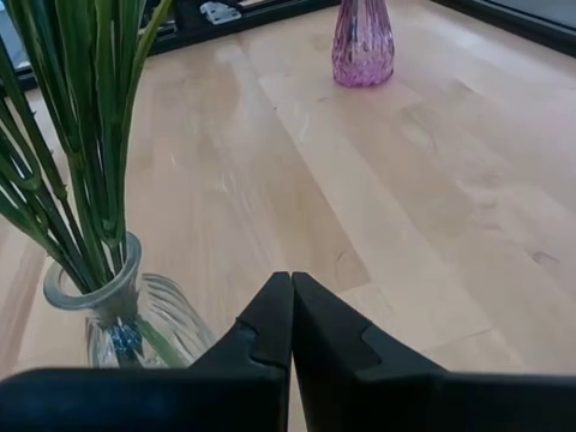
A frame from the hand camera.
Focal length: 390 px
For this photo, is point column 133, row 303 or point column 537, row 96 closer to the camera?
Point column 133, row 303.
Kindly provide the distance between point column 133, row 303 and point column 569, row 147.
34.2 cm.
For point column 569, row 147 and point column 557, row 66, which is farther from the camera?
Point column 557, row 66.
